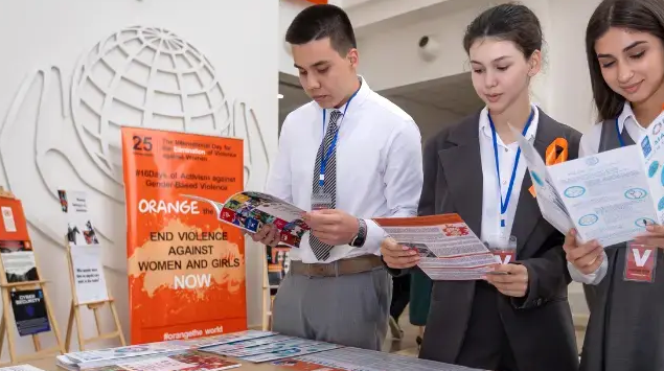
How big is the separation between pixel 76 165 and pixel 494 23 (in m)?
3.37

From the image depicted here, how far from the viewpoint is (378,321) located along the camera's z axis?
6.81ft

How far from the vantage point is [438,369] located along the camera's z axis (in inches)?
58.7

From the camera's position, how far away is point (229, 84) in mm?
5124

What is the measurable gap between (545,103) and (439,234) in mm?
5811

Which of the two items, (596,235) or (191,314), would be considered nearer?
(596,235)

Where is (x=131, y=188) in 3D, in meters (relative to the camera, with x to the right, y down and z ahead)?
(-1.31, 0.03, 4.18)

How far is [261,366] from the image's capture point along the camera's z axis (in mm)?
1566

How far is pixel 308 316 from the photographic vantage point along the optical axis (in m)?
2.07

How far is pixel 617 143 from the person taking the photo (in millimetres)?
1459

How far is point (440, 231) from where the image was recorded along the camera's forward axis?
1.40m

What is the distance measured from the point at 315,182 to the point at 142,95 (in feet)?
9.15

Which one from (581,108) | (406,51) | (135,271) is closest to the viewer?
(135,271)

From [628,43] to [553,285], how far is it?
61 centimetres

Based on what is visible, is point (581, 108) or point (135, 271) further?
point (581, 108)

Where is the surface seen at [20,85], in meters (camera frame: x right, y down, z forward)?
(-1.94, -0.62, 4.08)

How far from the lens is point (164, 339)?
4.23 metres

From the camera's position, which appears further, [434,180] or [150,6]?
[150,6]

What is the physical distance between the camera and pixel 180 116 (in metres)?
4.79

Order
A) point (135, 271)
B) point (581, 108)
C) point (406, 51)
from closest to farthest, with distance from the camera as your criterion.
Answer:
point (135, 271), point (581, 108), point (406, 51)

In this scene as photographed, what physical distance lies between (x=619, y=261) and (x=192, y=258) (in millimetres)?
3422

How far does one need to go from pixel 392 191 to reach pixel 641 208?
107 cm

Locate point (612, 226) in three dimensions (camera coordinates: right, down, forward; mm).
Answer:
(560, 81, 1194)
